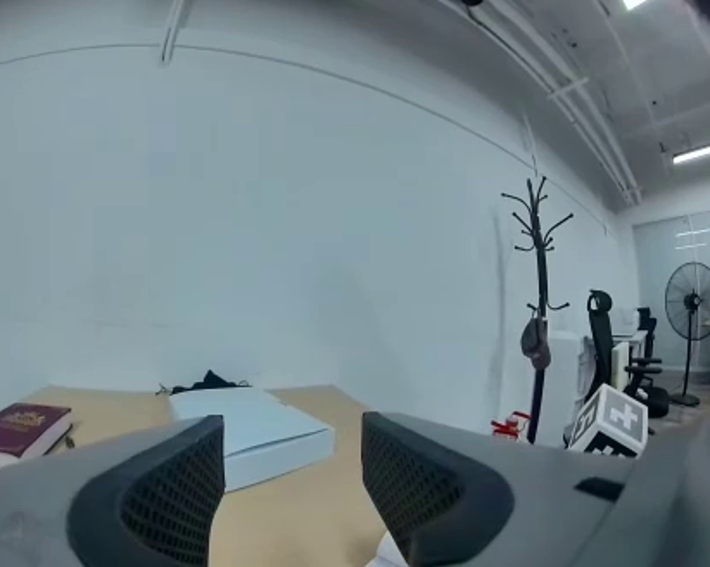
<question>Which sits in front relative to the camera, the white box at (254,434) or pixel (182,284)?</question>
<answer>the white box at (254,434)</answer>
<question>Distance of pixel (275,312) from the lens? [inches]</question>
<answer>32.6 inches</answer>
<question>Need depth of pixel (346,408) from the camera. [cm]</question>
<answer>69.7 centimeters</answer>
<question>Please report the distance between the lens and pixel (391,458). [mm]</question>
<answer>78 millimeters</answer>
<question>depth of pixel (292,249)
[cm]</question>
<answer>87.3 centimeters</answer>
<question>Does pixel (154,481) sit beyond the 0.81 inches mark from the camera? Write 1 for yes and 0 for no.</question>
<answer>1</answer>
